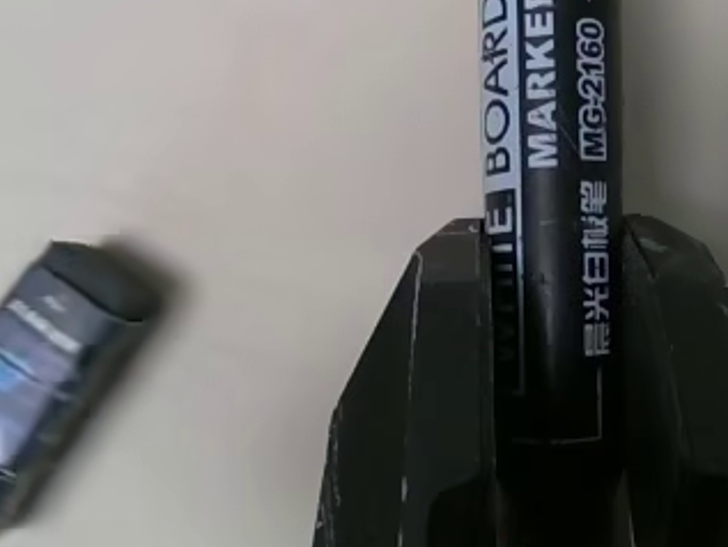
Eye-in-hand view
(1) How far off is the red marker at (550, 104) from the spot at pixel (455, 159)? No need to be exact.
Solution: About 3 cm apart.
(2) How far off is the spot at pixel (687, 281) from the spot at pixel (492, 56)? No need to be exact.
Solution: About 4 cm apart.
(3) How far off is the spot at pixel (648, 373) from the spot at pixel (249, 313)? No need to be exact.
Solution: About 7 cm apart.
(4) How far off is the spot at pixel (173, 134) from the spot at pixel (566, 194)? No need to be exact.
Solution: About 6 cm apart.
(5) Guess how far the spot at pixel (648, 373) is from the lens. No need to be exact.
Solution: The depth is 9 cm.
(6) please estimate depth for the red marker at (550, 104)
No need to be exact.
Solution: Roughly 11 cm from the viewpoint.
